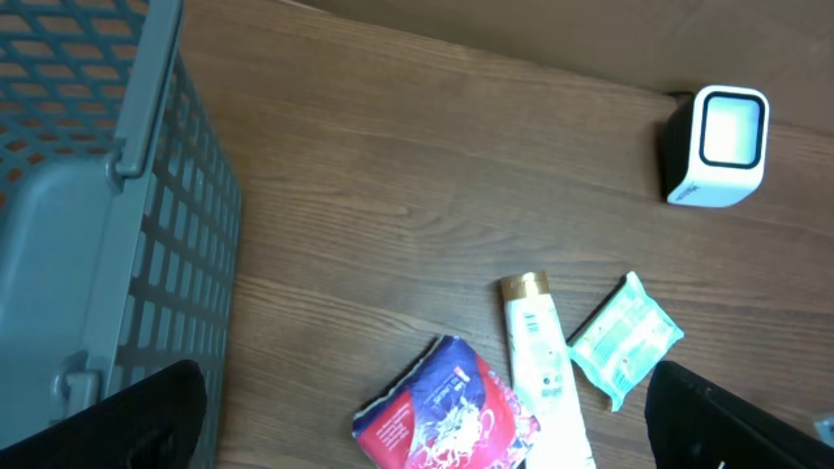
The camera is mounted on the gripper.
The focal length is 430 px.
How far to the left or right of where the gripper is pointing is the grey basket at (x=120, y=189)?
left: 5.6 in
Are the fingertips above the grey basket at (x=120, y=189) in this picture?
no
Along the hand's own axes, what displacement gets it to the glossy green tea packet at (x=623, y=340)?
right: 8.6 in, down: 8.9 in, forward: 11.2 in
